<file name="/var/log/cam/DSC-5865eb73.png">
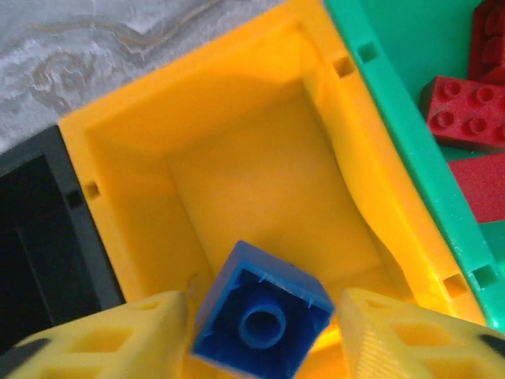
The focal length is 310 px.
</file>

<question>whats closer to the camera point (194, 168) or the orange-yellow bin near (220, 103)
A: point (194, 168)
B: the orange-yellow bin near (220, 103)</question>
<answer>B</answer>
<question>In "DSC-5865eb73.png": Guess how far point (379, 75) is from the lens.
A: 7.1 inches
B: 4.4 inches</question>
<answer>B</answer>
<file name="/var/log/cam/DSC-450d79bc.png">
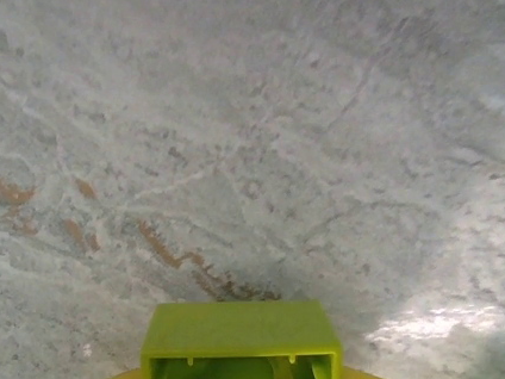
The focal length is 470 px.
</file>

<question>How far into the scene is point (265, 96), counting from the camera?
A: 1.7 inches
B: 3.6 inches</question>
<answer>B</answer>
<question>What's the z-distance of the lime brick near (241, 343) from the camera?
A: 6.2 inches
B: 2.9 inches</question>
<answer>B</answer>
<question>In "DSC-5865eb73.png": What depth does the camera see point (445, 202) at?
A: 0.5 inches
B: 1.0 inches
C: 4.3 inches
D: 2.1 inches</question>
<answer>C</answer>
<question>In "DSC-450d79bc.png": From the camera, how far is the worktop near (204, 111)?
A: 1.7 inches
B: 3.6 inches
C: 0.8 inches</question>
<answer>B</answer>
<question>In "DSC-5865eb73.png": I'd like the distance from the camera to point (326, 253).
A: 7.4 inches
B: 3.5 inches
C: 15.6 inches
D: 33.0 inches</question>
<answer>A</answer>
